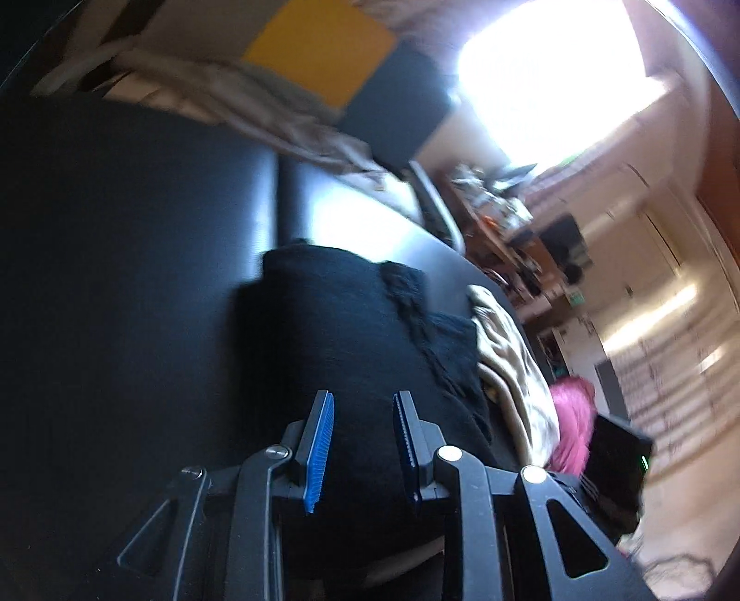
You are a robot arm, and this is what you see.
**Question:** depth of the beige garment near (x=508, y=370)
a. 0.450m b. 0.282m c. 0.718m
**Answer:** a.

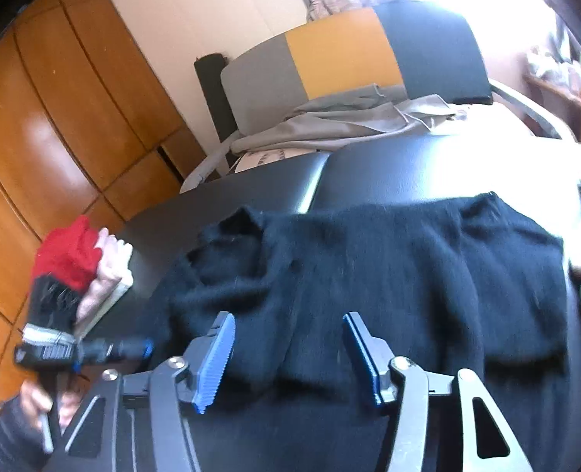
**Question:** depth of the point at (x=223, y=422)
a. 0.136m b. 0.200m
**Answer:** a.

